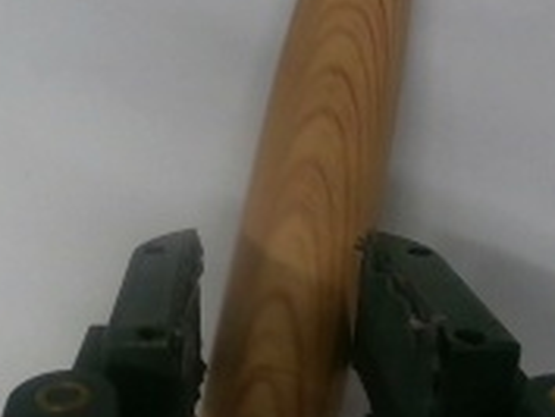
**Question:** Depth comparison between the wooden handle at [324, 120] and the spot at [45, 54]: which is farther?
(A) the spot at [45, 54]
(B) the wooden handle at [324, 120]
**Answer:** (A) the spot at [45, 54]

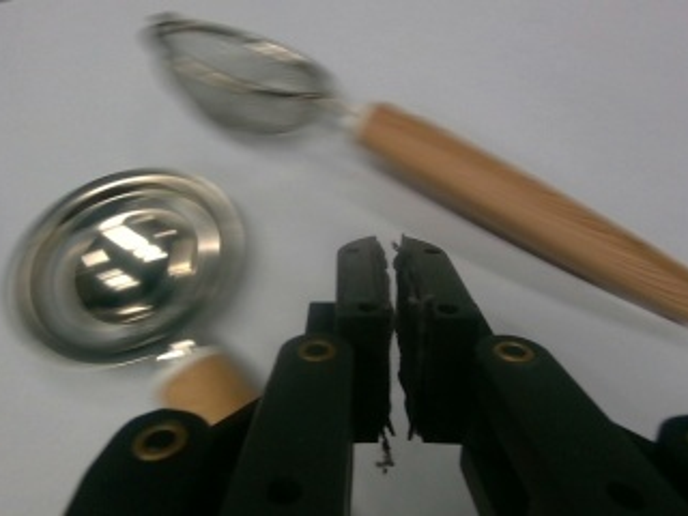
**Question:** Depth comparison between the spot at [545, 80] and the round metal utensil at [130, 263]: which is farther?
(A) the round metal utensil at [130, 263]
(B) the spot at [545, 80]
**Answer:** (B) the spot at [545, 80]

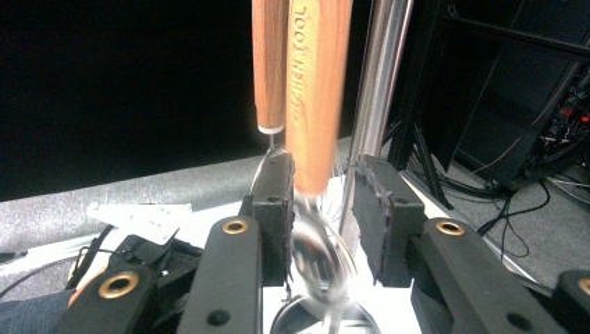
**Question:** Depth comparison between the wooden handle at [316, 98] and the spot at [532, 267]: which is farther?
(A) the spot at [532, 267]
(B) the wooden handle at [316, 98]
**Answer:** (A) the spot at [532, 267]

